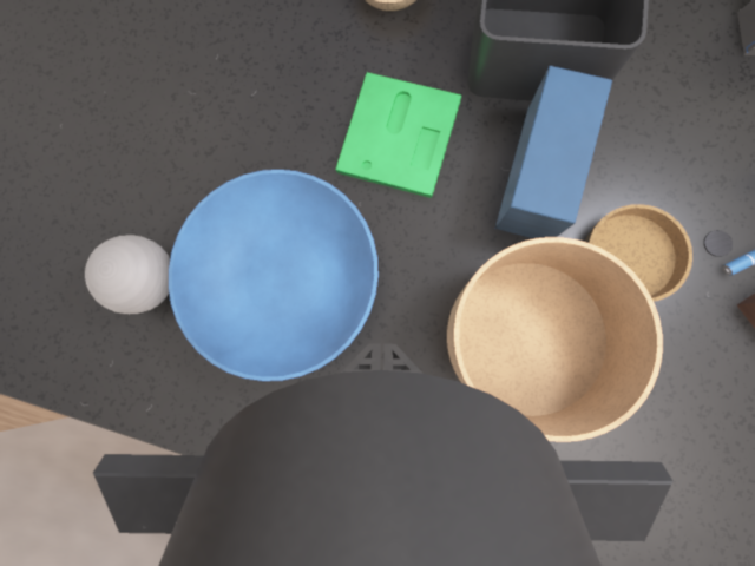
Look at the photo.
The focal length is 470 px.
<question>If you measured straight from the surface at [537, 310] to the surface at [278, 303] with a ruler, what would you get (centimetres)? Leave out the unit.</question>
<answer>22.8</answer>
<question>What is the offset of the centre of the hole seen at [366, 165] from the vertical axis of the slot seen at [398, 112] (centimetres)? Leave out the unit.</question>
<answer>5.8</answer>
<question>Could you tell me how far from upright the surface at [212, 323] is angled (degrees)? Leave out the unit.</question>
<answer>43</answer>
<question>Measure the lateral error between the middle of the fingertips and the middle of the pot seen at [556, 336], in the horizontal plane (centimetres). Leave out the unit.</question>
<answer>10.9</answer>
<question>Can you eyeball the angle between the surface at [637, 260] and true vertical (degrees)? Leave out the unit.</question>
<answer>90</answer>
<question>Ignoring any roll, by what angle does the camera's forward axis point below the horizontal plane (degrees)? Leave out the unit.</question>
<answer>82</answer>
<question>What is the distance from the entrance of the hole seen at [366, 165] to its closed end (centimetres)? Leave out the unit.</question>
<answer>0.4</answer>
